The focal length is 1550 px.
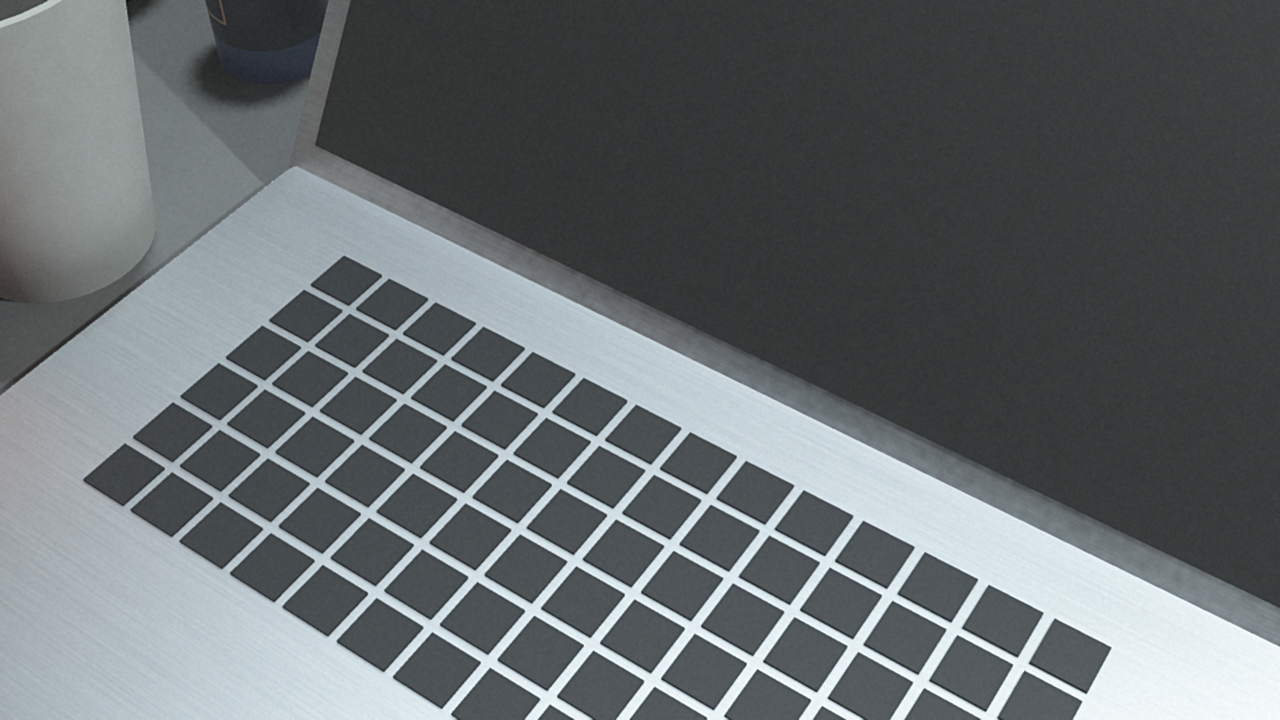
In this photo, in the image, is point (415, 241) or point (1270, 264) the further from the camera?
point (415, 241)

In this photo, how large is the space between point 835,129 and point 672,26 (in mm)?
60

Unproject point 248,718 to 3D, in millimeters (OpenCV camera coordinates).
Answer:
(-98, 90, 388)

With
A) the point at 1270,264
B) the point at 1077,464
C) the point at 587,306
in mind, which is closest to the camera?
the point at 1270,264

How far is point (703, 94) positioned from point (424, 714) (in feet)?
0.64

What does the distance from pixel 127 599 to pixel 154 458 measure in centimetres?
4.8

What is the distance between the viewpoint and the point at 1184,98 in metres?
0.39

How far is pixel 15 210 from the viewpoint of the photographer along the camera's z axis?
1.535ft

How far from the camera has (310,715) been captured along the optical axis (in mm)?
388

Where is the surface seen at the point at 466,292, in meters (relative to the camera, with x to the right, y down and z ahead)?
(-0.055, -0.021, 0.490)

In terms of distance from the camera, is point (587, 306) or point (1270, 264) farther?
point (587, 306)

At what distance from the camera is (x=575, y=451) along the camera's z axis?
1.461 ft

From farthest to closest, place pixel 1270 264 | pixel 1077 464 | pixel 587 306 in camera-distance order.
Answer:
1. pixel 587 306
2. pixel 1077 464
3. pixel 1270 264

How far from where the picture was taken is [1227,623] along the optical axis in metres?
0.41

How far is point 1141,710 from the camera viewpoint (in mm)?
390

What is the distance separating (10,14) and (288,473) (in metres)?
0.19

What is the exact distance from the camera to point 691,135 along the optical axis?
45.9 cm

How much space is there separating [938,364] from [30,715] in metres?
0.26

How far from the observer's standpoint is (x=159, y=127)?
1.853 ft

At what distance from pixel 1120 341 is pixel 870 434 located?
0.250 ft

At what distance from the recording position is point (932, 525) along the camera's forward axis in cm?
42.9

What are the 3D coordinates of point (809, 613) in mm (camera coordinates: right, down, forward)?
(45, 67, 408)
